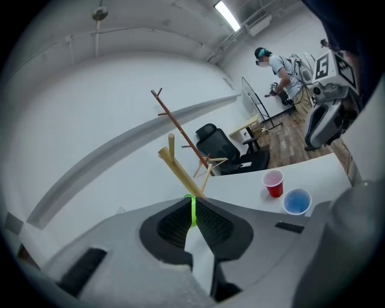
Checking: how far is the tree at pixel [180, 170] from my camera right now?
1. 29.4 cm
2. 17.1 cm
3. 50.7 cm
2.
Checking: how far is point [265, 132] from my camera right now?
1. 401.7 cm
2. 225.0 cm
2.
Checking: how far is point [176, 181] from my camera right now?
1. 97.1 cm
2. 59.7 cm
1.
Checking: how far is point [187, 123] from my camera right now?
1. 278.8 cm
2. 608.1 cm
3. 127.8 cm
3.
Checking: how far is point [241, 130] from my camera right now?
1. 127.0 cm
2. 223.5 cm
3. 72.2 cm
2.
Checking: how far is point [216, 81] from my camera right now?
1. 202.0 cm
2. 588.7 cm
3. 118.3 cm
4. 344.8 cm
1.
